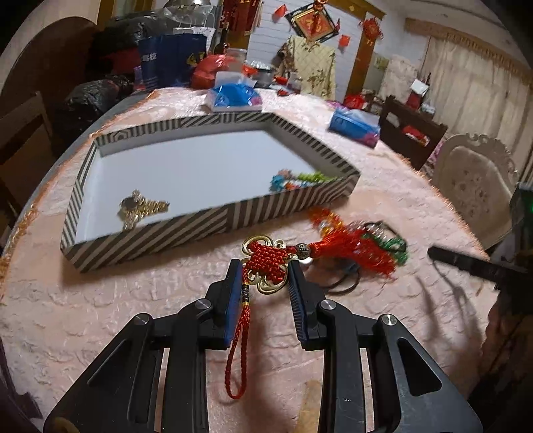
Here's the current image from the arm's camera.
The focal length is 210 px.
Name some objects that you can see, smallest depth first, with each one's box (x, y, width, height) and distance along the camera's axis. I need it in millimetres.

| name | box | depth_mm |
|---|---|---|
| gold jewelry piece | [119, 190, 51, 40] | 175 |
| colorful bead bracelet | [270, 169, 68, 23] | 247 |
| blue tissue pack | [329, 108, 51, 41] | 438 |
| blue tissue pack | [205, 83, 57, 29] | 439 |
| red plastic bag | [191, 54, 67, 35] | 606 |
| brown wooden chair | [379, 95, 68, 75] | 847 |
| red plastic bag | [343, 94, 23, 16] | 2709 |

